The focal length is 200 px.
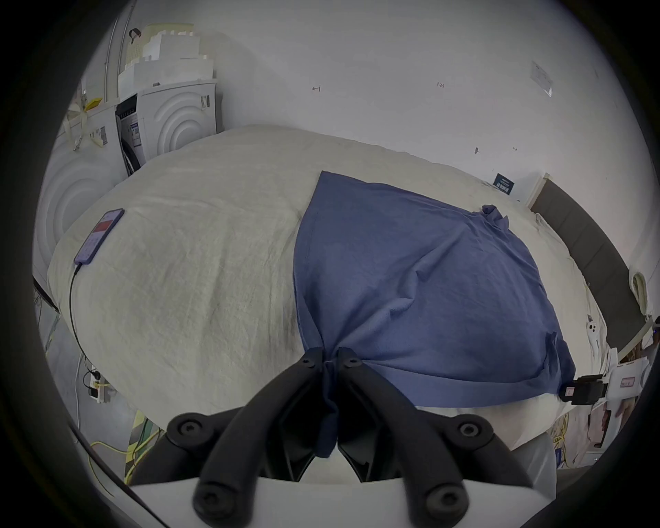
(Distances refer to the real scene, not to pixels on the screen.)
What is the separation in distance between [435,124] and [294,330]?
120.0cm

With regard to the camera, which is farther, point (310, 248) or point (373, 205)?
point (373, 205)

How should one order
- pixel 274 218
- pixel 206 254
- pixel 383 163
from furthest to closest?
pixel 383 163 > pixel 274 218 > pixel 206 254

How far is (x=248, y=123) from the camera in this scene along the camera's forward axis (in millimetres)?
947

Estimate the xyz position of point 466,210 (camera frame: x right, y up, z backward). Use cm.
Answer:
(38.6, 15.4, -45.2)

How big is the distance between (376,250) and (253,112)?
122.6cm

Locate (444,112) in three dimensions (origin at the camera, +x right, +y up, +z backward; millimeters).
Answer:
(622, 829, -722)

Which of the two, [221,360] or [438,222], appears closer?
[221,360]

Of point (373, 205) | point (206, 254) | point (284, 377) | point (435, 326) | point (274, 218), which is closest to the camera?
point (284, 377)

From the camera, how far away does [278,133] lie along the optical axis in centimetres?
76.2

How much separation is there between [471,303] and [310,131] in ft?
3.763

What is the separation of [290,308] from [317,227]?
14.1 cm

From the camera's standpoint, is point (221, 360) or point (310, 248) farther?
point (310, 248)

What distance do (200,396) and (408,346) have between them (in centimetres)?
21.4

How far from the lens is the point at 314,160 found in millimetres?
516

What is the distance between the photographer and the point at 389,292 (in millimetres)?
228

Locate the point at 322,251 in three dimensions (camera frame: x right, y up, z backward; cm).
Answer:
(-1.1, 1.8, -25.9)

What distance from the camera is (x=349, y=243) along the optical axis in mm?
277

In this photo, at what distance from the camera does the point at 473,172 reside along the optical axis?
2.987 feet

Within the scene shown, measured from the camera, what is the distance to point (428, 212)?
1.283ft

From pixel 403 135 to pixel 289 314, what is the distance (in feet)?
3.683

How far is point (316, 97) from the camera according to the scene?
31.76 inches

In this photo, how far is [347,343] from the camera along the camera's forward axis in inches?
6.76
